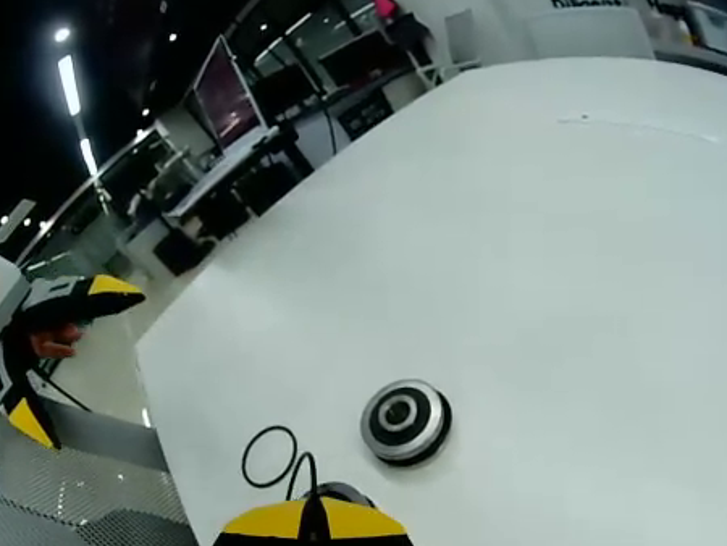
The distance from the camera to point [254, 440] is 0.197 meters.
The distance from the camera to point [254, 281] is 0.389 meters.
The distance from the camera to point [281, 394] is 0.221 meters.
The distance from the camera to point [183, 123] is 4.429 meters.
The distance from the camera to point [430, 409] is 0.143 meters.
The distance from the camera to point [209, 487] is 0.179 meters.
